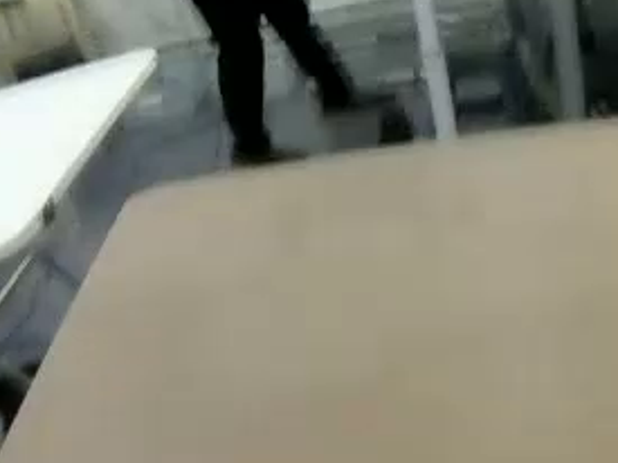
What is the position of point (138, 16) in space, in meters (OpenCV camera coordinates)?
(-0.939, -1.220, 4.419)

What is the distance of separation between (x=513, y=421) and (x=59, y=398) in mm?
310

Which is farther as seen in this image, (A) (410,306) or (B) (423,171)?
(B) (423,171)

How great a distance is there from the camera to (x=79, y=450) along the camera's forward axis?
496 millimetres

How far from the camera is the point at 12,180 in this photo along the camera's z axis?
0.94 metres

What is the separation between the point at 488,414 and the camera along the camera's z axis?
1.470ft

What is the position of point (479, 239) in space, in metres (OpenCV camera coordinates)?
(0.127, 0.004, 0.601)

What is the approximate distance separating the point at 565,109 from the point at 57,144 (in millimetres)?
1787

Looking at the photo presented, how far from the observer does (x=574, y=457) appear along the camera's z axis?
1.337 feet

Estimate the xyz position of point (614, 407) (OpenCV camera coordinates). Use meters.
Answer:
(0.173, 0.095, 0.431)

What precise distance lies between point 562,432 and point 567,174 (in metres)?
0.29

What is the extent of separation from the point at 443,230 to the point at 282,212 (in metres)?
0.15

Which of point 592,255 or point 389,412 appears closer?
point 389,412

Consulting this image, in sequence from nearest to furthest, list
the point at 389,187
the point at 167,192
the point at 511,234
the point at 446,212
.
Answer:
the point at 511,234 < the point at 446,212 < the point at 389,187 < the point at 167,192

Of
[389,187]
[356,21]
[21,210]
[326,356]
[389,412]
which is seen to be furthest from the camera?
[356,21]

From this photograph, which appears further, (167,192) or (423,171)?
(167,192)

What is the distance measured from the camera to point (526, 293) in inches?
21.03

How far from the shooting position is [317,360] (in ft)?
1.71

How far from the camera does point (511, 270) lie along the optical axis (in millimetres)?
561

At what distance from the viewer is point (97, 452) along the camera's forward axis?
1.608 feet

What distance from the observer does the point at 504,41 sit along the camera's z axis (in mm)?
2981

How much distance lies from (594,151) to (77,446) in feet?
1.59

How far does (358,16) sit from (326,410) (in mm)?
4157
